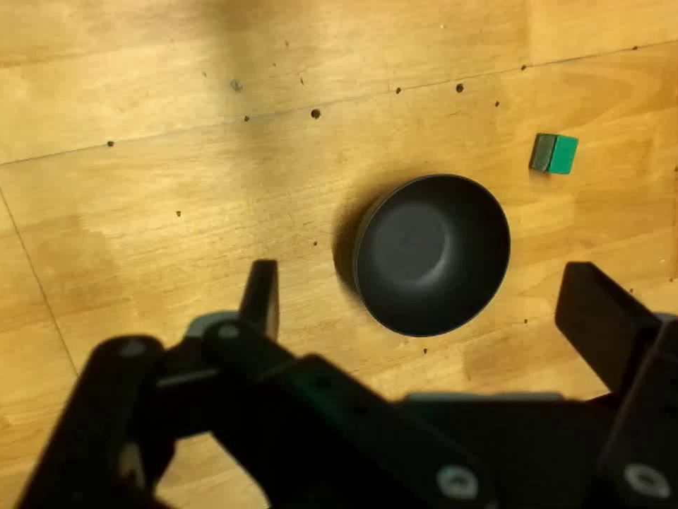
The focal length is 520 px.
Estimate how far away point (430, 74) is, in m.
0.529
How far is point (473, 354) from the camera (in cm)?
61.2
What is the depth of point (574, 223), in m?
0.607
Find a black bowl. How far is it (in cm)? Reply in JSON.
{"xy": [433, 234], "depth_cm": 56.6}
